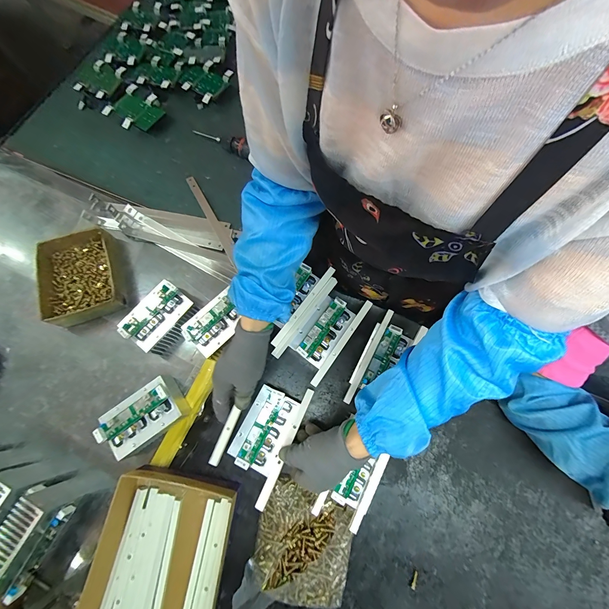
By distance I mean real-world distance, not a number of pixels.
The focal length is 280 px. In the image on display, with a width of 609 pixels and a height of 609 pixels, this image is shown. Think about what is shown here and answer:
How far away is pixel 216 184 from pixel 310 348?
0.455m

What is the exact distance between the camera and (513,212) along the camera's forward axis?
0.187 metres

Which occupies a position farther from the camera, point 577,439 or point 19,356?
point 19,356

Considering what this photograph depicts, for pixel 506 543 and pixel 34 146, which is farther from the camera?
pixel 34 146

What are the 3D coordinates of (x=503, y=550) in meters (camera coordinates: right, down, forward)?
(0.315, 0.390, 0.450)

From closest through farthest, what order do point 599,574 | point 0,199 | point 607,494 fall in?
1. point 607,494
2. point 599,574
3. point 0,199

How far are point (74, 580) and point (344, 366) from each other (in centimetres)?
54.8

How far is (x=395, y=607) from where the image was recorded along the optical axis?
0.429 meters

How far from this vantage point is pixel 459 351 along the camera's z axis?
287 mm

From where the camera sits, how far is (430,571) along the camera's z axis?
0.440 meters

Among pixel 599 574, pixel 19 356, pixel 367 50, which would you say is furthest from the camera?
pixel 19 356

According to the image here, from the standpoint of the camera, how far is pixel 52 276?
0.555 meters

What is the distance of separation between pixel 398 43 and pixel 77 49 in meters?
2.717

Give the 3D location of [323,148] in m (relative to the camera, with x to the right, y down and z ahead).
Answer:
(0.016, -0.130, 0.237)

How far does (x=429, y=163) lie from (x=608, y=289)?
0.502 feet

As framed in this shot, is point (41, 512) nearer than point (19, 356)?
Yes

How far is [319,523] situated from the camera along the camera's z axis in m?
0.441

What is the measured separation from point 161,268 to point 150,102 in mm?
454

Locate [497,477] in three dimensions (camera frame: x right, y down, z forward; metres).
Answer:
(0.326, 0.293, 0.480)

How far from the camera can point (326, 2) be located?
0.168m

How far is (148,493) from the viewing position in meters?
0.444

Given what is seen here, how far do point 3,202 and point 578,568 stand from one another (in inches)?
49.36

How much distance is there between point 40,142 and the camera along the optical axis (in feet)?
2.175
